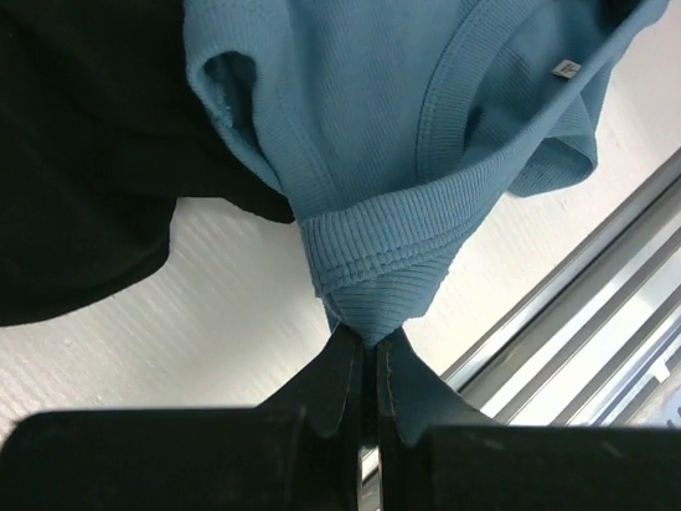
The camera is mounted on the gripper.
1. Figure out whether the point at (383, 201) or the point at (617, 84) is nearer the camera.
I'd say the point at (383, 201).
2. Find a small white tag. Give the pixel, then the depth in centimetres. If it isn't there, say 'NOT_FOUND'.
(566, 70), 20 centimetres
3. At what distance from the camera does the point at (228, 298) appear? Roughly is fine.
I'd say 20 centimetres.
